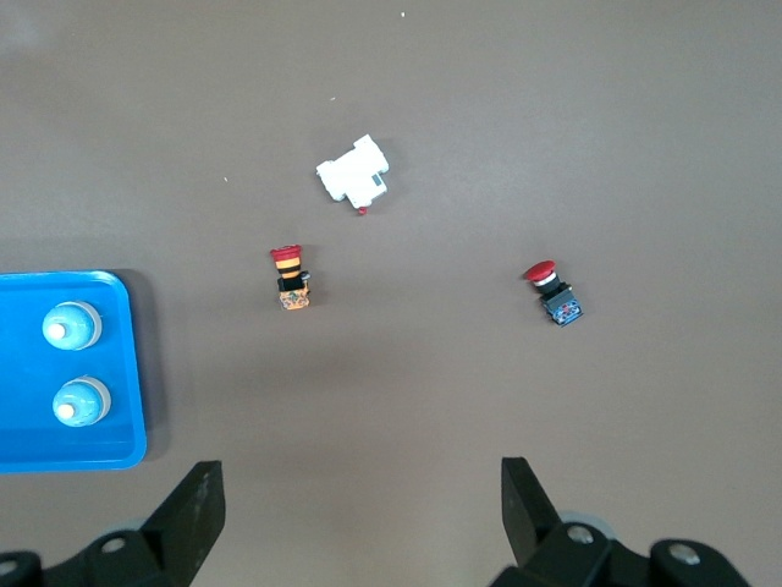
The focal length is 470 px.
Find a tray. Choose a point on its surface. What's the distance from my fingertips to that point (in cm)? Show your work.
Where the fingertips would meet: pixel (362, 467), depth ≈ 16.4 cm
Tray: pixel (37, 443), depth ≈ 64.6 cm
Ahead = object depth − fingertip depth = 64.6 − 16.4 = 48.2 cm
Right of the fingertips ≈ -48.1 cm
Down from the fingertips ≈ 14.4 cm
Total distance = √(ahead² + right² + down²) = √(48.2² + (-48.1)² + 14.4²) = 69.6 cm
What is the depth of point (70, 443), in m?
0.64
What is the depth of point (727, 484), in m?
0.64
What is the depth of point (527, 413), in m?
0.63
